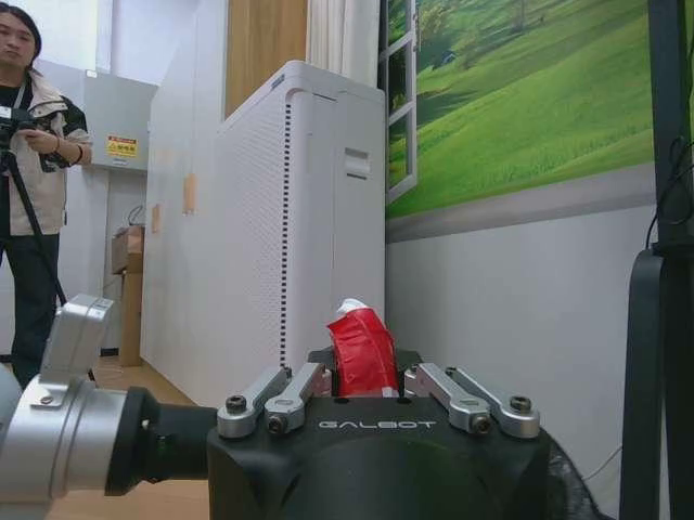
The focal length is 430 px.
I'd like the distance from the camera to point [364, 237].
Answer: about 41.9 inches
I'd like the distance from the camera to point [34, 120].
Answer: about 68.1 inches
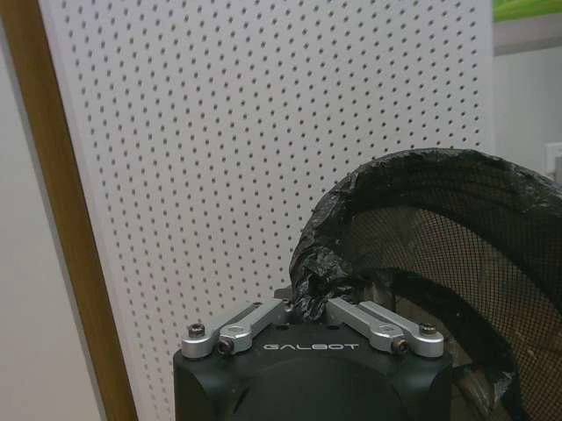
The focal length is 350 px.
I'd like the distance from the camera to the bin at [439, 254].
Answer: about 10.7 inches
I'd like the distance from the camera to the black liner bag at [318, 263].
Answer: about 7.0 inches
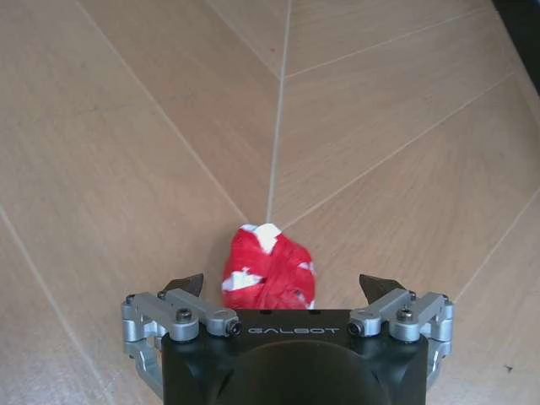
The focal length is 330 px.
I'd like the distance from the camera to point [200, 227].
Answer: about 9.7 inches
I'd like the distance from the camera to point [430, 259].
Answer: about 11.6 inches
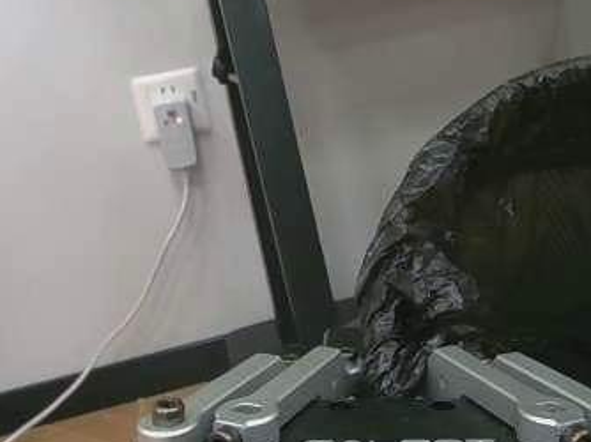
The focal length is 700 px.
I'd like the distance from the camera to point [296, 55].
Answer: about 35.8 inches
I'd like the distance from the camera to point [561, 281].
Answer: about 10.3 inches
